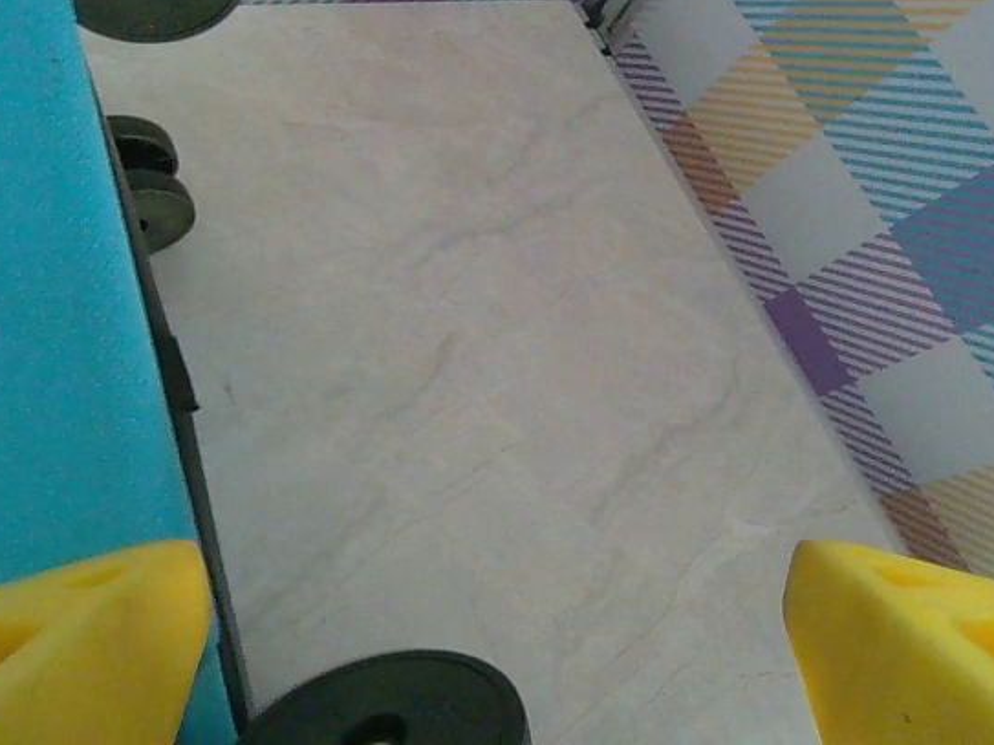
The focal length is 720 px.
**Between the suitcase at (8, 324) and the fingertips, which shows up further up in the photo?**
In the photo, the suitcase at (8, 324) appears further up.

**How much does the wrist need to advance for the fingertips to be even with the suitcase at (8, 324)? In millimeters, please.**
25 millimeters ahead.

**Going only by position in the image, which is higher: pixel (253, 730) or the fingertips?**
The fingertips are higher in the image.

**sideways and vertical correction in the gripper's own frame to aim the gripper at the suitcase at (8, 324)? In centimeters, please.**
It's 7.1 centimeters to the left and 2.5 centimeters up.

